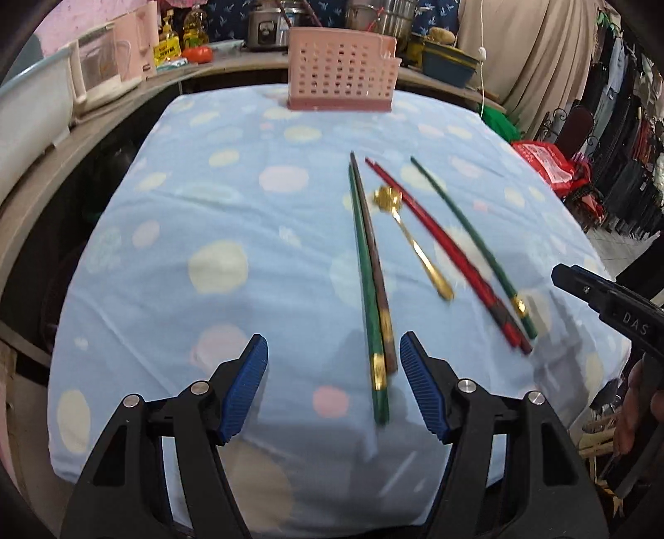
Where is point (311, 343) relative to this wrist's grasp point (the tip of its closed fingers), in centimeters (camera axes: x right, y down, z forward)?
(-1.2, 0.9, 1.5)

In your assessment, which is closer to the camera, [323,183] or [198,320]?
[198,320]

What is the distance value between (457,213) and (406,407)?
0.616 feet

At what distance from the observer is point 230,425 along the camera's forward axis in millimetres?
66

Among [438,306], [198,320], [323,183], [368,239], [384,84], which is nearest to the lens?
[198,320]

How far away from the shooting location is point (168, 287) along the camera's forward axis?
155 mm

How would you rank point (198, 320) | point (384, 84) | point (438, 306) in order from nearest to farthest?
1. point (198, 320)
2. point (438, 306)
3. point (384, 84)

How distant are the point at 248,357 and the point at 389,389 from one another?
0.273 feet

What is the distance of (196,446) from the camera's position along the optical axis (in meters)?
0.047

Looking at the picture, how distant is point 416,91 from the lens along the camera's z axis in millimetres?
679

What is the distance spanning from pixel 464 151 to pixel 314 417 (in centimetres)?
39.5

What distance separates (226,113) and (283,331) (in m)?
0.379

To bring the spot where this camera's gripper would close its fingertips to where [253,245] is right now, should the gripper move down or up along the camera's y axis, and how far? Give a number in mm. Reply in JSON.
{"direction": "up", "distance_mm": 52}

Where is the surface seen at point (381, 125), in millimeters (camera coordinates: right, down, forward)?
(74, -216, 337)

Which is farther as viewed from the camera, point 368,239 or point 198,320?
point 368,239

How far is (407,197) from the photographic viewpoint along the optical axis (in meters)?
0.230

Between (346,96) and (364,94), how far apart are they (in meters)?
0.032

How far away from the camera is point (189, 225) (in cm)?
19.0

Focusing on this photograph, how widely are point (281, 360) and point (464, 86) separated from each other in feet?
3.363

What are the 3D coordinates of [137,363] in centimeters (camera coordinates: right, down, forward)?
(-12.5, 6.1, 12.1)

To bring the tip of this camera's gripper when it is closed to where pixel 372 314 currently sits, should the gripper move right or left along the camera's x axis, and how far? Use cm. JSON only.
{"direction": "right", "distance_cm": 2.5}

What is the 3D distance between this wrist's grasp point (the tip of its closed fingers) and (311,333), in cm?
2.2

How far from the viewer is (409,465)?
105mm

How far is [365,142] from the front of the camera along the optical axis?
294 mm

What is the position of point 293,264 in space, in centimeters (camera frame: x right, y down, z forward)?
(-2.7, -0.3, 17.7)

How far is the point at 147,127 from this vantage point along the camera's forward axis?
0.456 m

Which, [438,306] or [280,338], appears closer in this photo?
[280,338]
